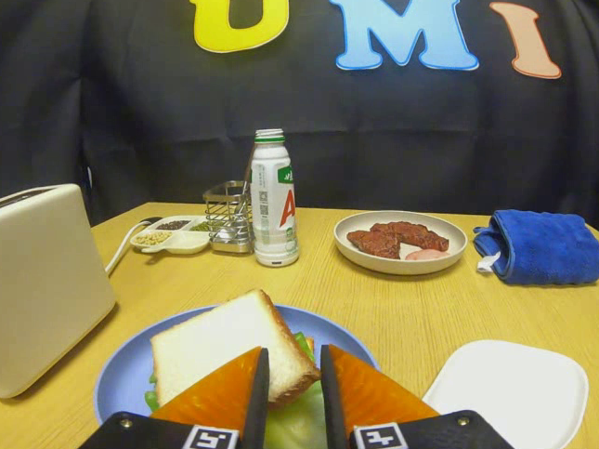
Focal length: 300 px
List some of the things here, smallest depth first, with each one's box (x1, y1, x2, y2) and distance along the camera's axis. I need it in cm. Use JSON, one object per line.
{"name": "white bottle", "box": [250, 128, 299, 267], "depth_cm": 39.6}
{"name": "white bowl", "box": [333, 211, 468, 275], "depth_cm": 42.8}
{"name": "brown cooked meat", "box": [347, 231, 400, 259], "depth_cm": 43.5}
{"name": "metal wire rack", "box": [203, 180, 253, 253], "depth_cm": 45.1}
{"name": "brown cooked meat", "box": [371, 221, 449, 252], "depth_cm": 46.5}
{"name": "white divided dish", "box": [129, 215, 210, 254], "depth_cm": 49.1}

